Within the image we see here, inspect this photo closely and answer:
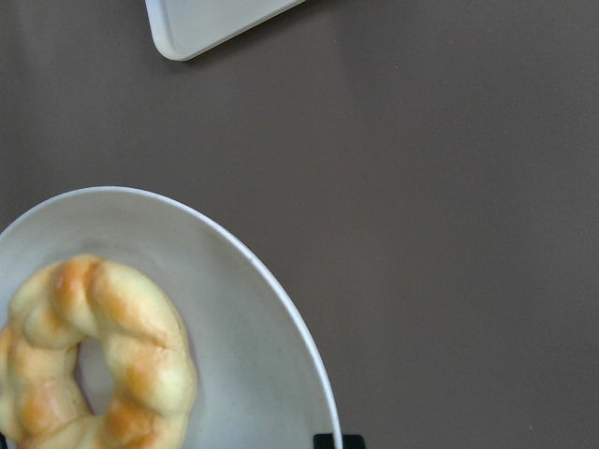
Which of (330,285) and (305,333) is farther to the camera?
(330,285)

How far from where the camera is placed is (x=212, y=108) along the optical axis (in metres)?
0.41

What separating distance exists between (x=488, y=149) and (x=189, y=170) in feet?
0.87

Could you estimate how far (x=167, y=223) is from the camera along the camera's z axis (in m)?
0.18

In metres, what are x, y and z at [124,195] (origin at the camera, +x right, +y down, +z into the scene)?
(-0.072, -0.012, 0.178)

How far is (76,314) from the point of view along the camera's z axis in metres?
0.18

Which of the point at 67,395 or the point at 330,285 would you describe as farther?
the point at 330,285

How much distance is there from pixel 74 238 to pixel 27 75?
1.451 ft

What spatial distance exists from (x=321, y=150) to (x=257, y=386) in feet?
0.76

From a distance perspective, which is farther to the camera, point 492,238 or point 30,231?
point 492,238

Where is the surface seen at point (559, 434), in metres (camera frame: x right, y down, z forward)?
(0.177, 0.145, 0.295)

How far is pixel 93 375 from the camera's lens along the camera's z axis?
0.625 ft

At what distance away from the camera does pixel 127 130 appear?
1.485 feet

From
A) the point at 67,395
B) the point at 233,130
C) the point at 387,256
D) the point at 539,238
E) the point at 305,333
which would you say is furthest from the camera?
the point at 233,130

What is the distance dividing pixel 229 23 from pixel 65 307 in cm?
30.9

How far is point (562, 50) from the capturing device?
0.955ft

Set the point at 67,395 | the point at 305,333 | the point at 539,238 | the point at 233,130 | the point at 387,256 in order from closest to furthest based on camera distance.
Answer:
the point at 305,333 < the point at 67,395 < the point at 539,238 < the point at 387,256 < the point at 233,130

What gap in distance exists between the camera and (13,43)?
1.735ft

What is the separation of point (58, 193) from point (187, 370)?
1.342 feet

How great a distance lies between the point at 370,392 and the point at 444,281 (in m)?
0.11

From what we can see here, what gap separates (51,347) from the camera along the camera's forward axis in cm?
18.7

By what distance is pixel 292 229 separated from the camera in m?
0.38

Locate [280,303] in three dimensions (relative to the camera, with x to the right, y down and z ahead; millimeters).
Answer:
(-8, 32, 172)
